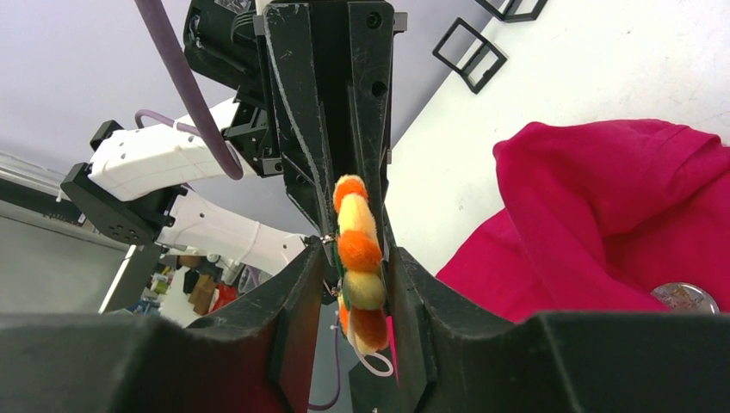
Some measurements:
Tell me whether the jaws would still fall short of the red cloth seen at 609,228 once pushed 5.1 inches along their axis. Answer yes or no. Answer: No
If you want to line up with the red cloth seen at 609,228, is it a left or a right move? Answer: Right
